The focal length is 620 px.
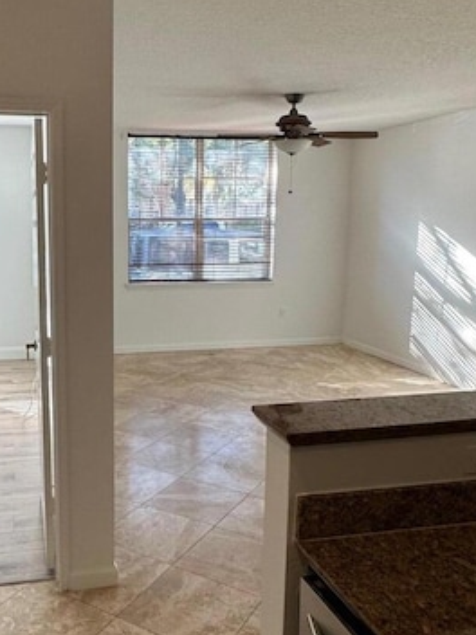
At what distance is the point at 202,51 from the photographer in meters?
3.73

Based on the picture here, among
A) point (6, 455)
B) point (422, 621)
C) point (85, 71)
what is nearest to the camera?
point (422, 621)

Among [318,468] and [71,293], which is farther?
[71,293]

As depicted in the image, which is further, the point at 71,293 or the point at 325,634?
the point at 71,293

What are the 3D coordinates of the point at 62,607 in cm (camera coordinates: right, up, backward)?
(-76, -122, -250)

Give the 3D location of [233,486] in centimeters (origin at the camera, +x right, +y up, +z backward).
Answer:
(-7, -105, -389)

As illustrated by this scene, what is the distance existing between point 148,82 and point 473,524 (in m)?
3.82

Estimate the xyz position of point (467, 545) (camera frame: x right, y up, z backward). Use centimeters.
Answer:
(47, -49, -146)

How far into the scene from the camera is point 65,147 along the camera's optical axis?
2.30m

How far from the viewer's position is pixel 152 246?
24.0 feet

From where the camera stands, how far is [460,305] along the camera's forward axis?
6453 mm

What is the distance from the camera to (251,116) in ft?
20.4

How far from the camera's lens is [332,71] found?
4470mm

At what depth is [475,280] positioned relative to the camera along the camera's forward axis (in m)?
6.26

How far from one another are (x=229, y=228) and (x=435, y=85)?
3.12m

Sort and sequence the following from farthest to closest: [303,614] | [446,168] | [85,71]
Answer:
[446,168] → [85,71] → [303,614]

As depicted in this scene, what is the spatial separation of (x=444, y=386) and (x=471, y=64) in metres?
3.23

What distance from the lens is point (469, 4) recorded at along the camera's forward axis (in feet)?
10.3

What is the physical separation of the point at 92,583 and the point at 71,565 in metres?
0.13

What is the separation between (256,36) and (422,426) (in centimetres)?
272

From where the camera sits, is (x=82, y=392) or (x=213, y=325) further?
(x=213, y=325)

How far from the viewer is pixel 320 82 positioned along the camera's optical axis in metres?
4.78

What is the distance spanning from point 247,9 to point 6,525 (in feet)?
9.45
